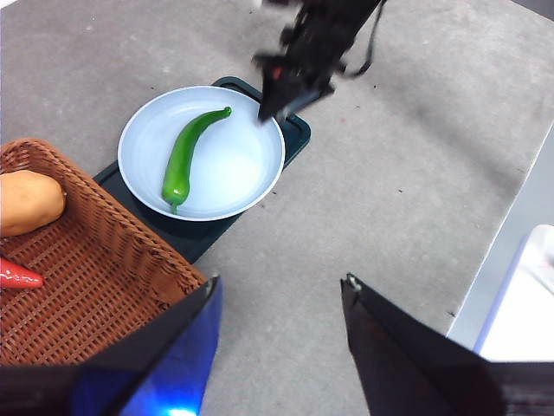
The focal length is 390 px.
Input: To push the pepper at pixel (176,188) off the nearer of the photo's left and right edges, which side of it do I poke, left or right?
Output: right
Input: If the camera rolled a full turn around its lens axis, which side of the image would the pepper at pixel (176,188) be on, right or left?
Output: left
